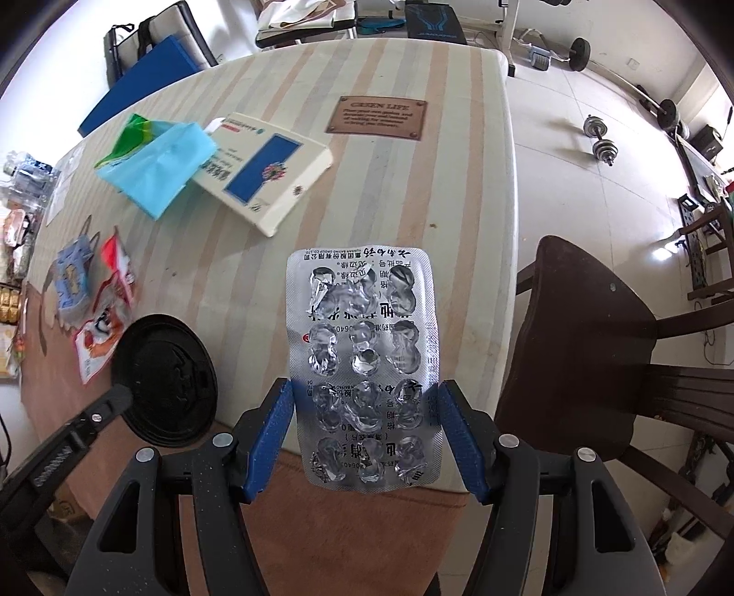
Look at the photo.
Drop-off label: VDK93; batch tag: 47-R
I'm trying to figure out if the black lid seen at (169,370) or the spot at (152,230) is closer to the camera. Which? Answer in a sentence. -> Looking at the black lid seen at (169,370) and the spot at (152,230), what sits nearer the lens is the black lid seen at (169,370).
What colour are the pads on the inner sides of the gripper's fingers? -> Blue
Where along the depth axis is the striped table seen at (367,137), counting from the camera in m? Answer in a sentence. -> The striped table seen at (367,137) is at a depth of 0.192 m.
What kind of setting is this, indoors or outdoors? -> Indoors, in a room with a tiled floor
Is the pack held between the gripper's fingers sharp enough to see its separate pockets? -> Yes, they are clearly visible
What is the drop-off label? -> VDK93
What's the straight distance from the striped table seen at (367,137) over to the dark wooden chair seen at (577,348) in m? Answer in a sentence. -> The segment joining the striped table seen at (367,137) and the dark wooden chair seen at (577,348) has a length of 0.507 m.
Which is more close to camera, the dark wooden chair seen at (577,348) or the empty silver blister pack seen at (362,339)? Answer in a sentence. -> In the depth comparison of the dark wooden chair seen at (577,348) and the empty silver blister pack seen at (362,339), the closer one is the empty silver blister pack.
